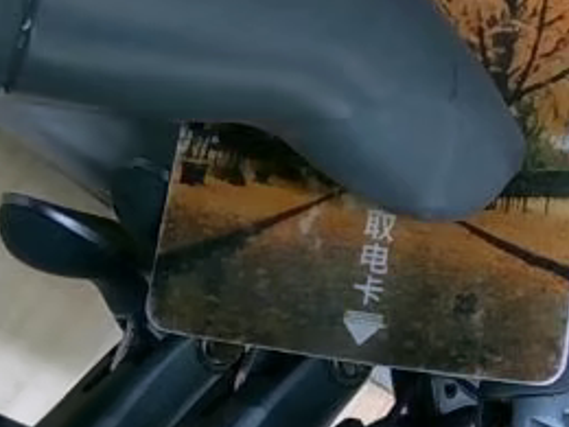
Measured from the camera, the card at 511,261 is 125 mm away.
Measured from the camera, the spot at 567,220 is 124 mm away.
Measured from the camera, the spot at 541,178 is 124 mm away.
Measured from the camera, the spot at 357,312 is 129 mm away.
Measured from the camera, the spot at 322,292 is 130 mm away.
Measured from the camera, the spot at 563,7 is 125 mm away.
